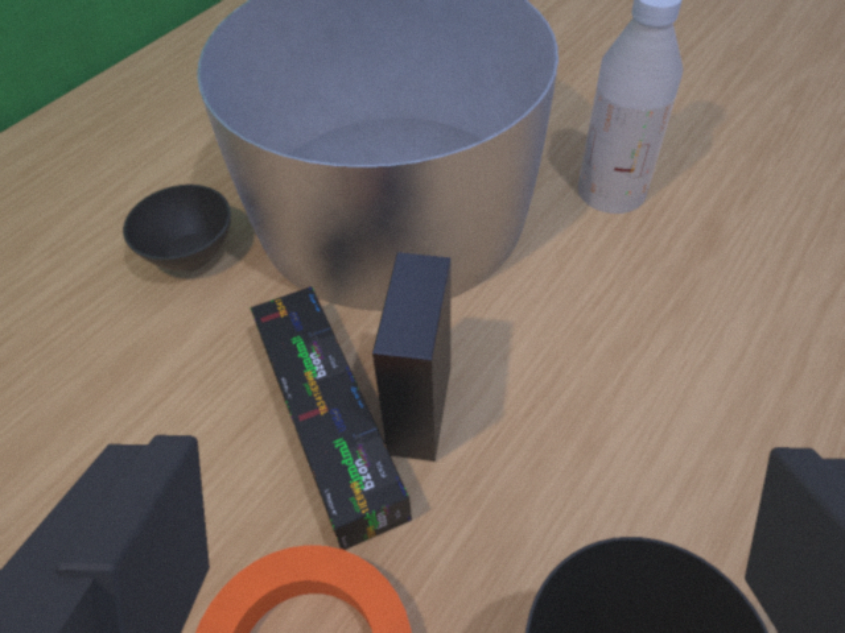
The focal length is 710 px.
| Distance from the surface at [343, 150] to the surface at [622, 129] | 242 millimeters |
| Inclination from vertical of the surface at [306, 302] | 90° |
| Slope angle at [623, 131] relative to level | 90° |
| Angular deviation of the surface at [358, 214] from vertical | 2° |
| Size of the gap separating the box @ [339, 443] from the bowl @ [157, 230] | 66 millimeters |
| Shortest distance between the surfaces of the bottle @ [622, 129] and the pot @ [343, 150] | 38 millimeters |
